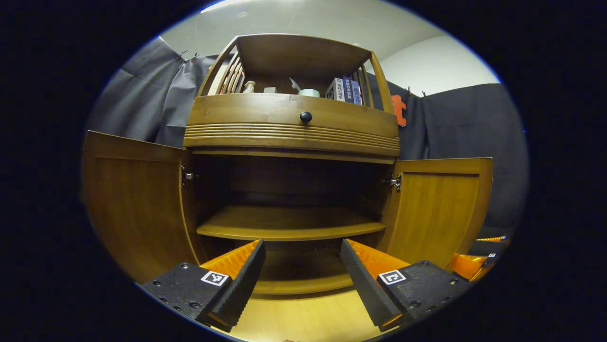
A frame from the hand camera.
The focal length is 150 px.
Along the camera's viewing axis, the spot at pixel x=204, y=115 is 26.7 centimetres out.
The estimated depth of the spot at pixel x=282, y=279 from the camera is 43.3 centimetres.
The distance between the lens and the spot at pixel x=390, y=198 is 35.8 centimetres.
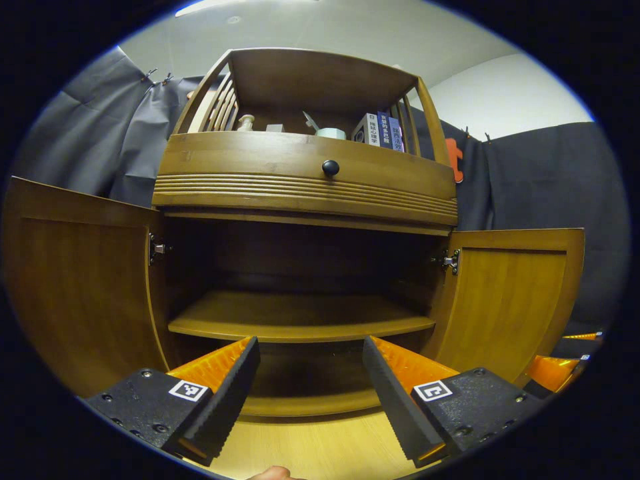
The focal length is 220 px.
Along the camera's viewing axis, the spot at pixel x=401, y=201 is 33.2 centimetres out.
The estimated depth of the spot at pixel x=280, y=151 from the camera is 29.9 centimetres.
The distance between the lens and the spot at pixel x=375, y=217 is 32.3 centimetres.
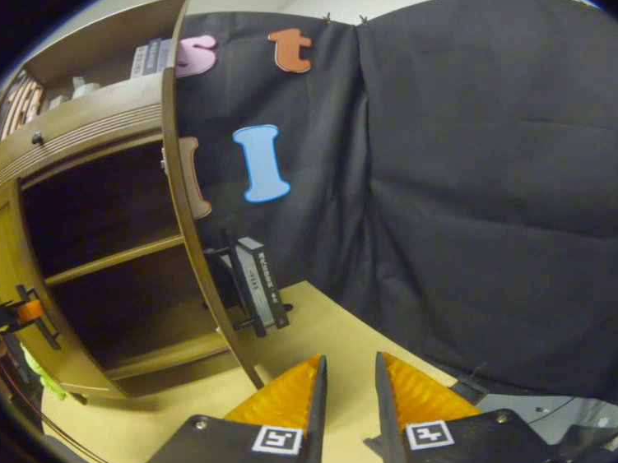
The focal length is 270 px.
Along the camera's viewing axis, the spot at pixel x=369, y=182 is 118.6 centimetres out.
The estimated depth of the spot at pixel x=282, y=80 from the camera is 94.5 centimetres.
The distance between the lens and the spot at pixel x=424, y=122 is 84.6 centimetres.
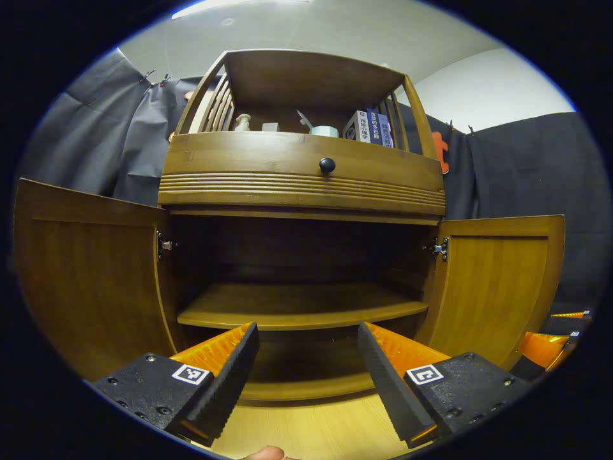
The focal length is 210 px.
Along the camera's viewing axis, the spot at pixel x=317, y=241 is 64.2 centimetres out.
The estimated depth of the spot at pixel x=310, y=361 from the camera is 51.7 centimetres.
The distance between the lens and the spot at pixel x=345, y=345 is 60.8 centimetres.
